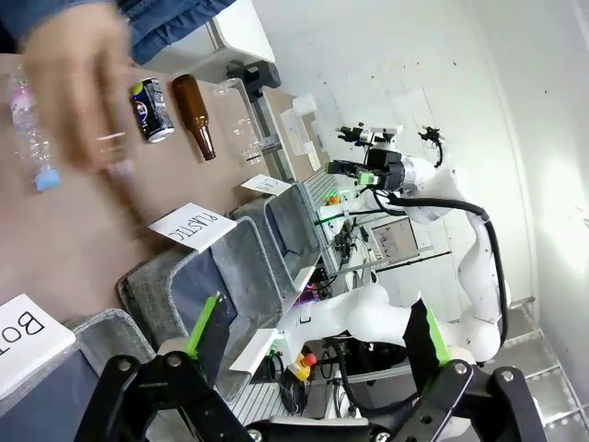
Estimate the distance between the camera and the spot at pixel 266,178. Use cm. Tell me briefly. Estimated at 87.2 cm.
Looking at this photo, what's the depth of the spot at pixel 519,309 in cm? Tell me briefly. Looks like 327.3 cm.
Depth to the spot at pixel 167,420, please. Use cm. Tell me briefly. Looks like 35.9 cm.
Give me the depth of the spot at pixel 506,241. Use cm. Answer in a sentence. Its depth is about 310.6 cm.
